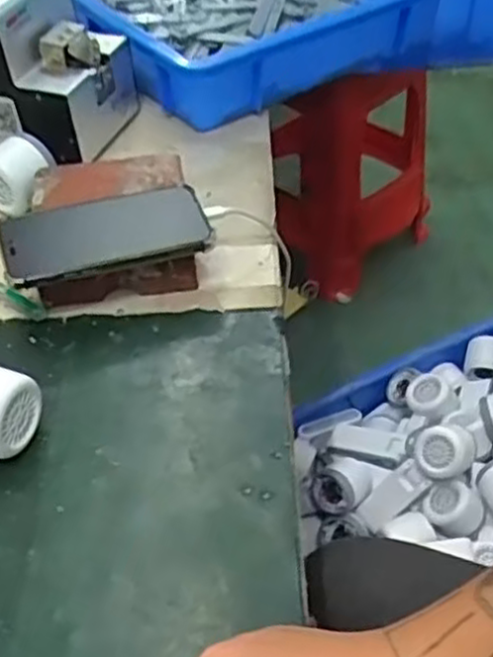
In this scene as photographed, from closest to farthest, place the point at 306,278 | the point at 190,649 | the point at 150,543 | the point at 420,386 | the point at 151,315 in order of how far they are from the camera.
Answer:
1. the point at 190,649
2. the point at 150,543
3. the point at 151,315
4. the point at 420,386
5. the point at 306,278

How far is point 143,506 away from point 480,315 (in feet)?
5.06

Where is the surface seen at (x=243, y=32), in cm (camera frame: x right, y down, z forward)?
(-0.4, -32.4, 87.0)

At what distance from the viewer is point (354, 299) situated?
1.74m

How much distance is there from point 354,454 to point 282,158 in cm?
114.3

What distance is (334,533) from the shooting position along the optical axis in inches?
34.68

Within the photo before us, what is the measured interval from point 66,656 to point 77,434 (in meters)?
0.16

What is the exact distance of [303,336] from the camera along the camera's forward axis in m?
1.79

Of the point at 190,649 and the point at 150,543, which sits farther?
the point at 150,543

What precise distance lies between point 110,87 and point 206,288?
25.4 centimetres

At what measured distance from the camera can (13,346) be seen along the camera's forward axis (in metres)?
0.58

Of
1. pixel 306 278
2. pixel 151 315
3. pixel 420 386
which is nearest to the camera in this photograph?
pixel 151 315

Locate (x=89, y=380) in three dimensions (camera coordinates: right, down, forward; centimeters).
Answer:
(-11.7, 3.9, 55.8)

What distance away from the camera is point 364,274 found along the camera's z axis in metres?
1.74

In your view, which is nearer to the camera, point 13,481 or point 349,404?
point 13,481

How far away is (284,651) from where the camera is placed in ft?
0.98

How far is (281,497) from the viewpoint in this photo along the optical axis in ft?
1.56

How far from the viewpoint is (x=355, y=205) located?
66.39 inches

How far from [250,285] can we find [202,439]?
0.554 ft

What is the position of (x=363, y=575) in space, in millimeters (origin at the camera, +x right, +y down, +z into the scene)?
(87, 182, 538)

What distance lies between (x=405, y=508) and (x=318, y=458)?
16.2 cm

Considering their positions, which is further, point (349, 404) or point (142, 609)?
point (349, 404)

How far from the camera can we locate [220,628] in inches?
16.29
